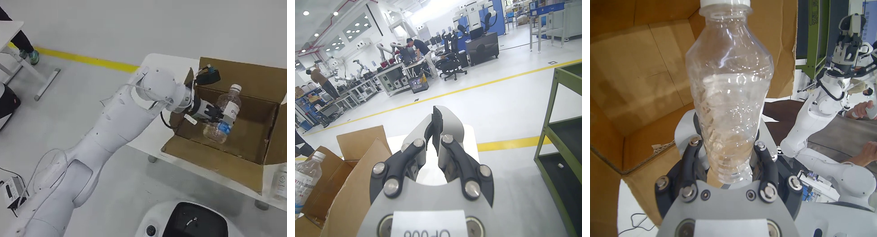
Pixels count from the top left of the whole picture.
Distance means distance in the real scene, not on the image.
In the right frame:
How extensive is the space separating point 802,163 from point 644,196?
23.90 inches

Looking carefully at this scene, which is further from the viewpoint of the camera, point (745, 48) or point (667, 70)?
point (667, 70)

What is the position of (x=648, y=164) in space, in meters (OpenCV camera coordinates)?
(-0.137, 0.075, 0.175)

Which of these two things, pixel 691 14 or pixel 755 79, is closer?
pixel 755 79

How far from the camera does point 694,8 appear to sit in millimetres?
229

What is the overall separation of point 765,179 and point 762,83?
0.202 feet

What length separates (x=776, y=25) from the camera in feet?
0.592

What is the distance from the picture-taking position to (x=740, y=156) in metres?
0.104

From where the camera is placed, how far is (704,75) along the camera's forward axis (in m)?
0.067

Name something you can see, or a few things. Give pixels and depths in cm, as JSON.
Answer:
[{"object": "bottle", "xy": [729, 89], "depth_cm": 6.9}, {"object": "box wall", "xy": [634, 78], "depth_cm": 24.6}]

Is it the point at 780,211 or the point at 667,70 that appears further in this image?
the point at 667,70

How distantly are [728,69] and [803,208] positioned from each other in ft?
1.646

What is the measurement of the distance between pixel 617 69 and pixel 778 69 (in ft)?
1.156

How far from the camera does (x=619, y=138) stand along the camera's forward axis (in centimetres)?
22.9

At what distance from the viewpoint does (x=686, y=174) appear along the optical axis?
6.5 centimetres

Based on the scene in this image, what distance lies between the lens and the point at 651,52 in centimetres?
25.5

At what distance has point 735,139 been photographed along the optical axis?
92 millimetres

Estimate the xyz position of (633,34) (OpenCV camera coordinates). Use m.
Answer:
(-0.218, -0.192, 0.220)
